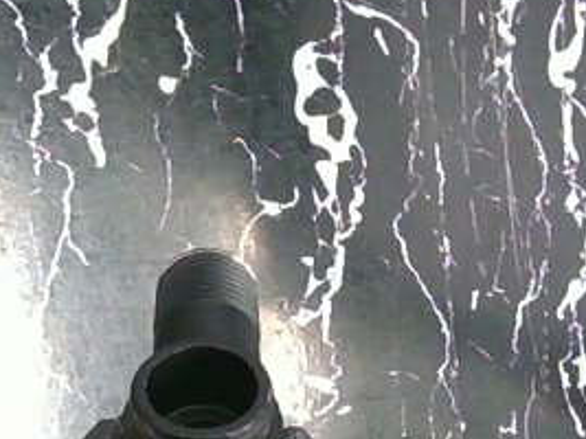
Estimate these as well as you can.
Of the point at column 494, row 319 and the point at column 264, row 407, the one in front from the camera's view is the point at column 264, row 407.
Between the point at column 567, row 238 and the point at column 391, row 358, the one closer to the camera is the point at column 391, row 358.
The camera sees the point at column 82, row 211 at a depth of 0.272 metres.
The point at column 400, row 9 appears at a camera distance of 0.340 metres.
In camera coordinates, the point at column 161, row 400 has a depth of 0.127 metres.
